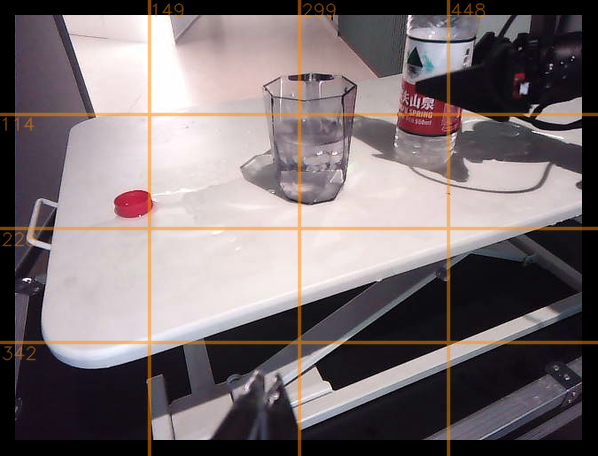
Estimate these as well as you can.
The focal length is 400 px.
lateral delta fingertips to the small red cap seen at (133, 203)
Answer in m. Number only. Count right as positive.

-0.156

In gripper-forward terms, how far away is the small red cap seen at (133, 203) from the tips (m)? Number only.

0.277

